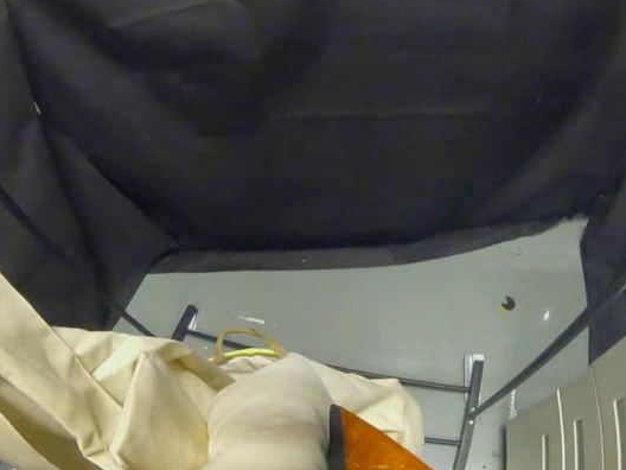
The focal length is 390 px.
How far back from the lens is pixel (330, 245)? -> 129.7 cm or so.
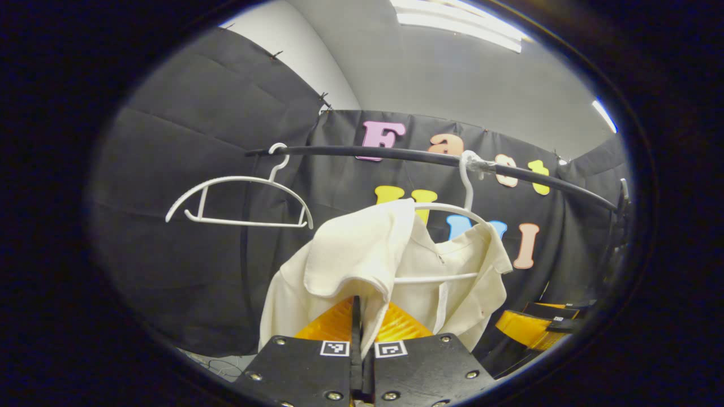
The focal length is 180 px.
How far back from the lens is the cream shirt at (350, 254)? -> 13.5 cm or so.
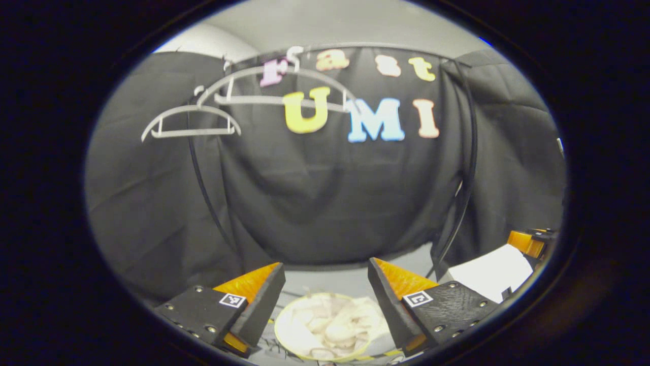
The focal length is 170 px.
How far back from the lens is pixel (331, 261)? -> 117.9 cm or so.
